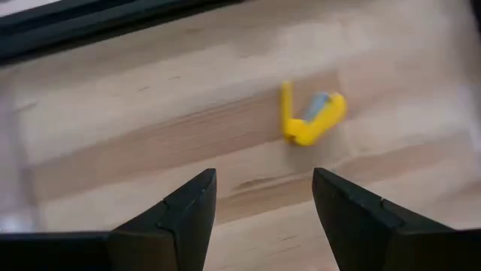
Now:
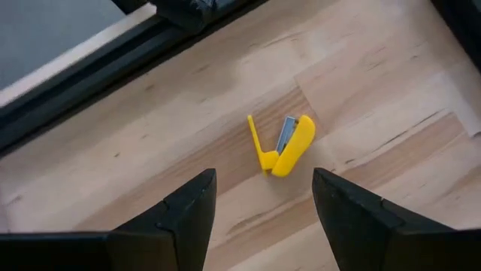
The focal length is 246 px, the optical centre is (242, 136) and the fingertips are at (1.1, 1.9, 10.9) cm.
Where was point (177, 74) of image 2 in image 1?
[223, 25]
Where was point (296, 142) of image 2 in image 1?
[324, 118]
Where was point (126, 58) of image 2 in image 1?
out of view
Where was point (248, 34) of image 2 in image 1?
[301, 5]
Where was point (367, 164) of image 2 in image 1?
[380, 156]
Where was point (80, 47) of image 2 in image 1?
out of view
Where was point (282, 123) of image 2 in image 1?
[315, 97]
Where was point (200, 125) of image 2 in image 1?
[233, 80]
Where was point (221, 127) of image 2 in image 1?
[253, 87]
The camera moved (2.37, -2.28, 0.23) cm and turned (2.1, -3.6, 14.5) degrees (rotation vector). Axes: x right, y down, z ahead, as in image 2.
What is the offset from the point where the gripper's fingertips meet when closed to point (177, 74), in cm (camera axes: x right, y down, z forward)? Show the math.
Match in image 1: (223, 25)
Lens distortion: small
Without the rotation = (223, 25) rotated by (-2.1, 3.6, -14.5) degrees = (213, 42)
Shift in x = 213 - 177 = 36 px
Pixels from centre = 213 - 242 = -29 px
Depth = (focal length * move right - pixels from centre * move ahead) / shift = (246 * 2.37 - (-29) * 0.23) / 36 = (583.02 - (-6.67)) / 36 = 589.69 / 36 = 16.4 cm
Right of the camera = (x - centre x) * depth / focal length = (177 - 242) * 16.4 / 246 = -4.3 cm
Down from the camera = (y - centre y) * depth / focal length = (74 - 136) * 16.4 / 246 = -4.1 cm
Offset = (right, down, depth) - fingertips = (-4.3, -4.1, 16.4) - (1.1, 1.9, 10.9) = (-5.4, -6.0, 5.5) cm
If I closed now, would that point be between the fingertips? no
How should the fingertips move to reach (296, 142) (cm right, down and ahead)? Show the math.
Match in image 1: (324, 118)
Lens distortion: small
Without the rotation = (324, 118) rotated by (-2.1, 3.6, -14.5) degrees = (335, 104)
Shift in x = 335 - 296 = 39 px
Pixels from centre = 335 - 242 = 93 px
Depth = (focal length * move right - pixels from centre * move ahead) / shift = (246 * 2.37 - 93 * 0.23) / 39 = (583.02 - 21.39) / 39 = 561.63 / 39 = 14.4 cm
Right of the camera = (x - centre x) * depth / focal length = (296 - 242) * 14.4 / 246 = 3.2 cm
Down from the camera = (y - centre y) * depth / focal length = (142 - 136) * 14.4 / 246 = 0.4 cm
Offset = (right, down, depth) - fingertips = (3.2, 0.4, 14.4) - (1.1, 1.9, 10.9) = (2.1, -1.5, 3.5) cm
If I closed now, would that point be between the fingertips? no
